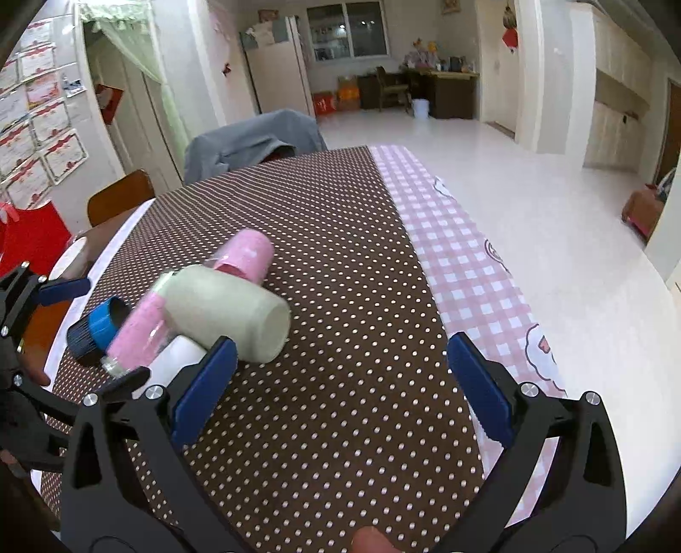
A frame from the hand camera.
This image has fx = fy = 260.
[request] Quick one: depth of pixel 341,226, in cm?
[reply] 36.1 centimeters
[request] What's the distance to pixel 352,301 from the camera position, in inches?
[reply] 10.5 inches
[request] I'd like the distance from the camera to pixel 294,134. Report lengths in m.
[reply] 0.767 meters
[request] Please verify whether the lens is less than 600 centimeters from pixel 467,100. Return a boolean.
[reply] true
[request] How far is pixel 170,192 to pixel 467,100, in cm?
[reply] 392.1 centimeters
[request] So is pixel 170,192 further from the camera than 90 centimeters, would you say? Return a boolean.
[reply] false
